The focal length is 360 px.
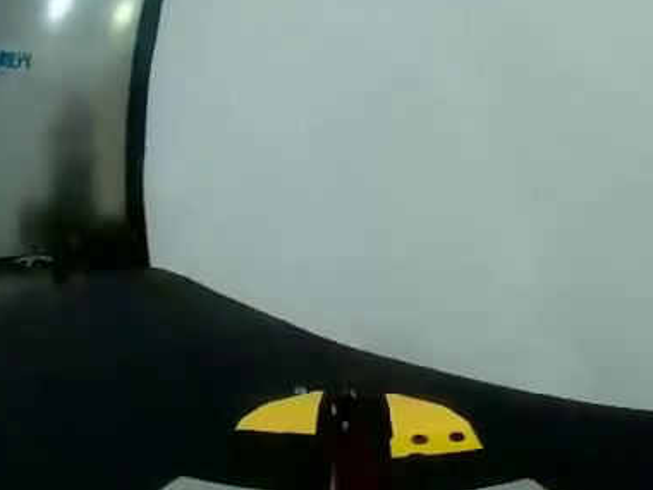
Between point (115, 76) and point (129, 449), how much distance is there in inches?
35.10

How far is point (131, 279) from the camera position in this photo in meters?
0.723

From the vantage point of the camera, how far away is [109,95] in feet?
2.514

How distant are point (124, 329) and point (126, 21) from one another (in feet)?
2.637

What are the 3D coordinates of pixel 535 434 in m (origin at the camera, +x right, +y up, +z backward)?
(0.182, -0.174, -0.255)

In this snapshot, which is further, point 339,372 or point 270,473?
point 339,372

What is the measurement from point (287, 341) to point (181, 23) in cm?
72.6

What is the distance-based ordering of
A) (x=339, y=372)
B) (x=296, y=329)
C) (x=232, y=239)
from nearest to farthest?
1. (x=339, y=372)
2. (x=296, y=329)
3. (x=232, y=239)

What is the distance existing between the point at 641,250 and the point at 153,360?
1.774ft

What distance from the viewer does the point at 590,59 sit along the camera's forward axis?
23.6 cm

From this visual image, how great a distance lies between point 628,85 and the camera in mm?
217

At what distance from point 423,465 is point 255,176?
0.525 meters

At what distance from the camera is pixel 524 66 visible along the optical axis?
0.281m

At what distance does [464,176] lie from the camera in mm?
344

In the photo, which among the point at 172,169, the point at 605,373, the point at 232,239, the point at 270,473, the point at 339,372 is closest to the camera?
the point at 270,473

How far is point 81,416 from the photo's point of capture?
26.7 centimetres

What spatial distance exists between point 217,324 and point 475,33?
1.688 feet

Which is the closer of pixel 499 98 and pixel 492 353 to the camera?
pixel 499 98

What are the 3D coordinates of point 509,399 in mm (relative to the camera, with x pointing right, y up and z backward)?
(184, -163, -317)

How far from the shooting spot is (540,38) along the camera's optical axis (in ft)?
0.863

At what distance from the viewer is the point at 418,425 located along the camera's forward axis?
8.4 cm

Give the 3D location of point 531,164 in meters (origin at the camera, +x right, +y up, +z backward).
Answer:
(0.192, 0.075, -0.297)

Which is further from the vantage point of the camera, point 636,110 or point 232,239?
point 232,239
